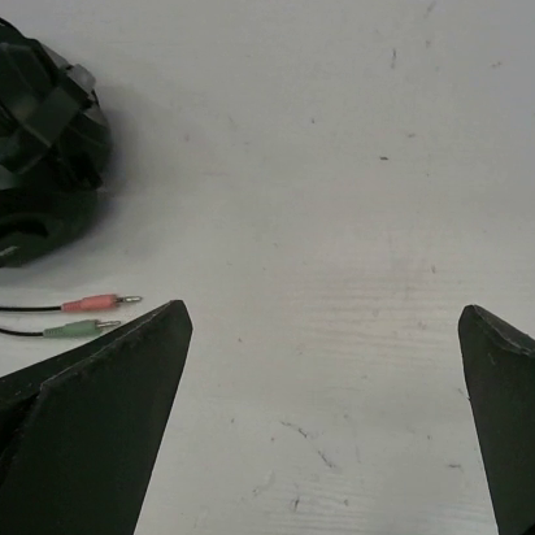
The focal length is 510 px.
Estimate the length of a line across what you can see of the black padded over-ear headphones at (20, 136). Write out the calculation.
Real size: about 13.5 cm
Endpoints: (20, 33), (20, 264)
Apparent size = 264 - 33 = 231 px
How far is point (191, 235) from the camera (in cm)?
30.6
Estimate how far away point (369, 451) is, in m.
0.26
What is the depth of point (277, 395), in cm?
27.5
